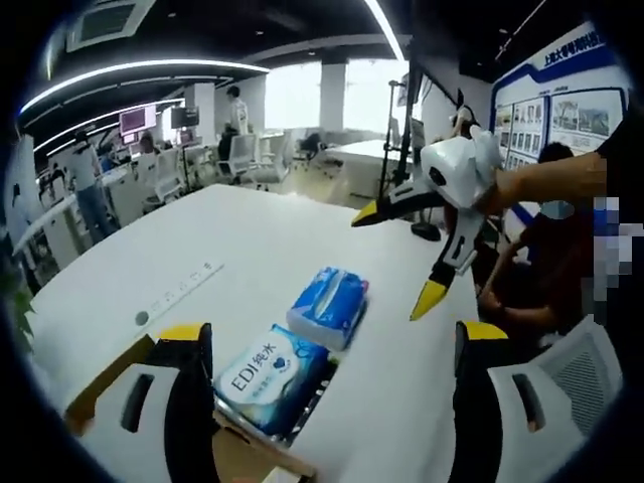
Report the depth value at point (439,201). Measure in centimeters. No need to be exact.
24 cm.

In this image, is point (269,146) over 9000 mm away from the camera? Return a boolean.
False

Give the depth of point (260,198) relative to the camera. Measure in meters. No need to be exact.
0.82 m.

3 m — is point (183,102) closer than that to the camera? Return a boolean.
False

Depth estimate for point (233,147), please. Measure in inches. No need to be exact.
97 in.

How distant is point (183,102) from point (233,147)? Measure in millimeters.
4433 mm.

